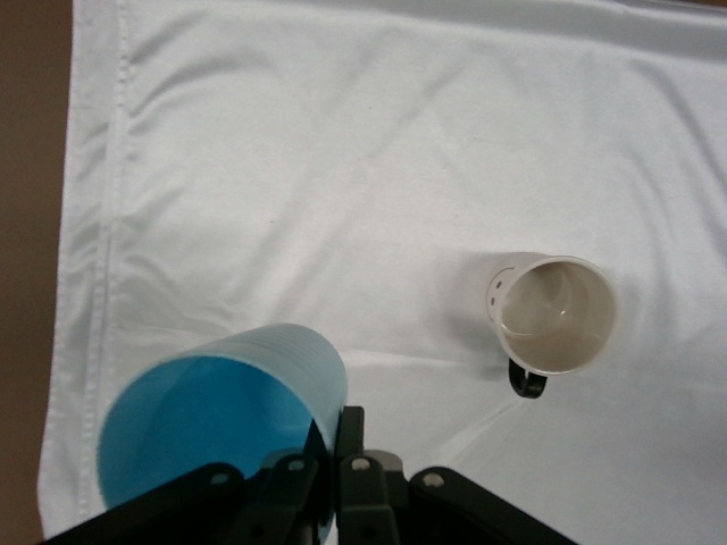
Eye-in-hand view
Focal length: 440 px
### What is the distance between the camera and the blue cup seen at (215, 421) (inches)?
It's 8.0 in away.

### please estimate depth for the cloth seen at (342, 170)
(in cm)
The camera is 41.6 cm from the cloth seen at (342, 170).

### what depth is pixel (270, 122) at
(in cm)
The camera is 41.4 cm from pixel (270, 122).

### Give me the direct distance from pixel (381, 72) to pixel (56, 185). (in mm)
approx 342 mm

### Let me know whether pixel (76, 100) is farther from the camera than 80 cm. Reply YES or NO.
NO

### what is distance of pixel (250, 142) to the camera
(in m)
That's 0.418 m.

